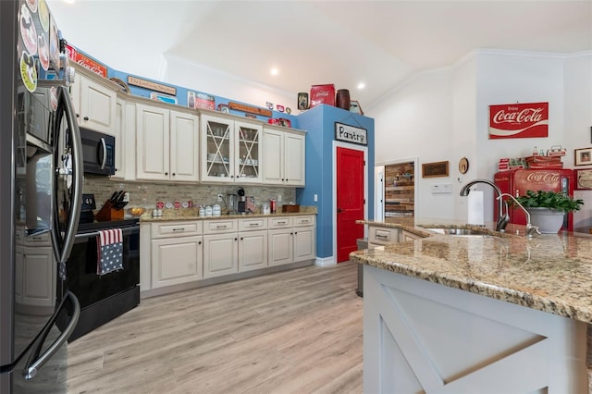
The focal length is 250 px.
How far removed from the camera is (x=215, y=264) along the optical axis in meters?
3.27

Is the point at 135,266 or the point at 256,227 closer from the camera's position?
the point at 135,266

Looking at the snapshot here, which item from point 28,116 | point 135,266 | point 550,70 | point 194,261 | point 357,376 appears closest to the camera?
point 28,116

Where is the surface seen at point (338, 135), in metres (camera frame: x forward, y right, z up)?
(4.38, 0.73, 1.07)

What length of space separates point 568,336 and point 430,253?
1.62 ft

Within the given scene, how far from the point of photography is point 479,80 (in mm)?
4539

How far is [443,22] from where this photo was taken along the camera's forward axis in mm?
3869

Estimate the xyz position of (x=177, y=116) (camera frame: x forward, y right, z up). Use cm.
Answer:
(323, -153, 104)

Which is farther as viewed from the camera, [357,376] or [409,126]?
[409,126]

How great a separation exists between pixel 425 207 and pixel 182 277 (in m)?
4.91

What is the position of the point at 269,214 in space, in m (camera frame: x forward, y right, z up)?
(3.95, -0.41, -0.27)

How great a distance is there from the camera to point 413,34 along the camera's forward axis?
420 cm

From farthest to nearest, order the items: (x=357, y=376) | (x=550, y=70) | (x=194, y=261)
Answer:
(x=550, y=70)
(x=194, y=261)
(x=357, y=376)

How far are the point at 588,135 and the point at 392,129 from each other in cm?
327

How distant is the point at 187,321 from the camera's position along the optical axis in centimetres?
232

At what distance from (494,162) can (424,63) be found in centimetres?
239

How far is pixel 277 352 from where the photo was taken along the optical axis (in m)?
1.84

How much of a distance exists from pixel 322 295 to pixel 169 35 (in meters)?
4.37

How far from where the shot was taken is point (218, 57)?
449 centimetres

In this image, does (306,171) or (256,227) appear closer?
(256,227)

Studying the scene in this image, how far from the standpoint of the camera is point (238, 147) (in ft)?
12.3

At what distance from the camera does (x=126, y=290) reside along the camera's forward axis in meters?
2.50

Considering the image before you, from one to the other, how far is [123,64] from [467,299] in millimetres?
5930
